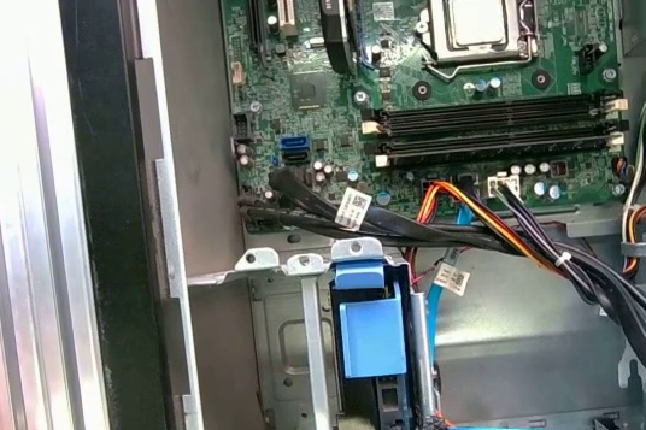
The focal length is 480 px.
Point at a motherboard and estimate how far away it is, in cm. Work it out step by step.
Pixel: (380, 83)
Edges: (230, 92), (620, 92)
Span in pixels = 620 − 230 = 390 px
Physical span ≈ 24.3 cm
Depth = focal length × physical span / span in pixels = 480 × 24.3 / 390 = 29.9 cm
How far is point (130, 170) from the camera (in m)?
0.145
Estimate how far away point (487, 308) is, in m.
0.325
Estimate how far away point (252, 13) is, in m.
0.295
